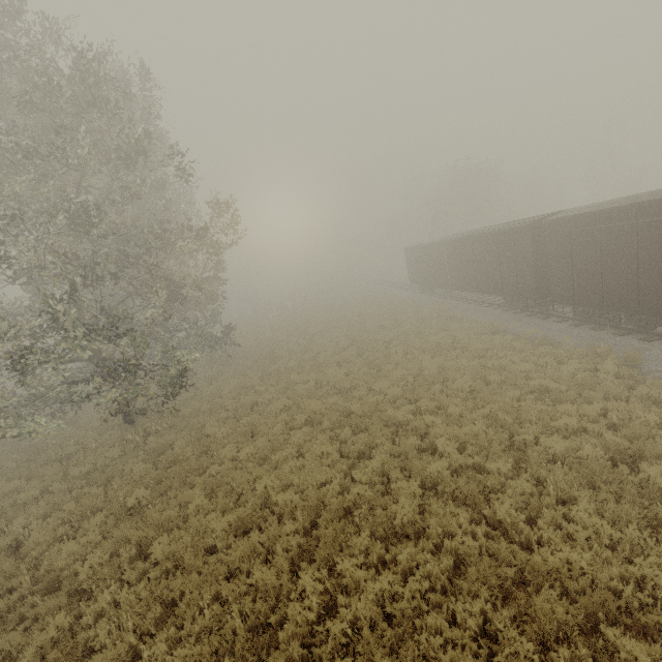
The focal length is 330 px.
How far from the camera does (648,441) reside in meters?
7.10

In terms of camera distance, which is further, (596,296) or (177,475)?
(596,296)

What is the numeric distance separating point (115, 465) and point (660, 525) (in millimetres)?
15141

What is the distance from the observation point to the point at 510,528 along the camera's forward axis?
6.39m

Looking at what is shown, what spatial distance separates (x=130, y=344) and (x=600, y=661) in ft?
44.2

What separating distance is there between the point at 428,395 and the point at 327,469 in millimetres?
4997

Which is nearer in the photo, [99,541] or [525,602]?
[525,602]

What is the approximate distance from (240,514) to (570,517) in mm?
6883

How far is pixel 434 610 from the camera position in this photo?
5168 millimetres

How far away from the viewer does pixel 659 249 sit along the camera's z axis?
398 inches

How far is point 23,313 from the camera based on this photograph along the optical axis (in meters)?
14.4

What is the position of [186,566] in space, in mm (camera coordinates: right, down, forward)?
(-3004, 4899, 6891)

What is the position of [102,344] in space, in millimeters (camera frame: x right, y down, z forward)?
(-7424, 455, 10773)

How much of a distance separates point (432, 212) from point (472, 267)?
26819 mm

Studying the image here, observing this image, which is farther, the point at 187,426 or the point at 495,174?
the point at 495,174

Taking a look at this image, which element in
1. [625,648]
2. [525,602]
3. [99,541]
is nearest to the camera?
[625,648]

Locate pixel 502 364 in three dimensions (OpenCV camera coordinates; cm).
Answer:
(671, 132, 1297)

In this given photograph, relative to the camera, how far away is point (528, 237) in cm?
1557

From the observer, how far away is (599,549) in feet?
17.7

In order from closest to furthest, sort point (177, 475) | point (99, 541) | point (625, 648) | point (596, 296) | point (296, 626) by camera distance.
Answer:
point (625, 648) < point (296, 626) < point (99, 541) < point (177, 475) < point (596, 296)

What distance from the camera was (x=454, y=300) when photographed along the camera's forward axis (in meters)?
26.3

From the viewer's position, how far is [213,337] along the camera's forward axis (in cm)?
2197
